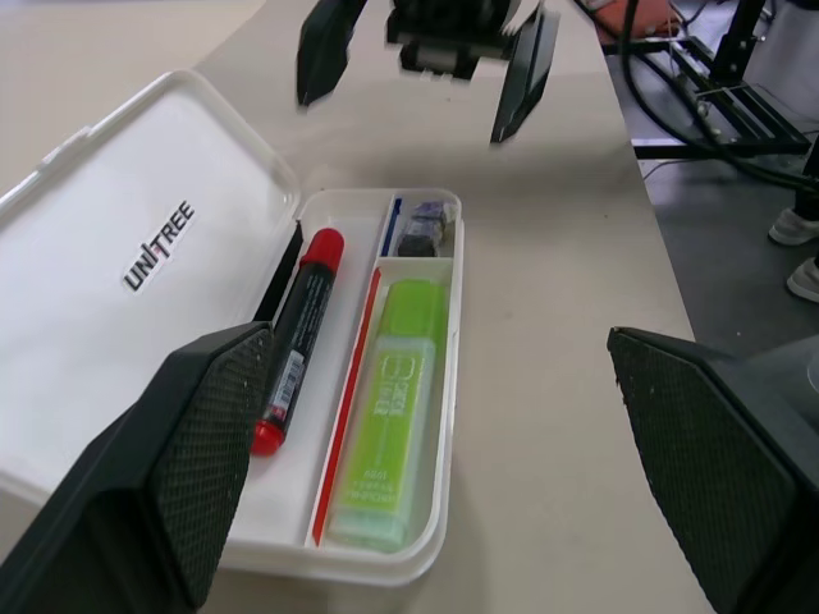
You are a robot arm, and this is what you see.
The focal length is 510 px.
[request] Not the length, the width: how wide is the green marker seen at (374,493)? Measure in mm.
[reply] About 26 mm
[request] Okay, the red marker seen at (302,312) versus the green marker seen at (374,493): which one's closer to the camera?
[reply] The green marker
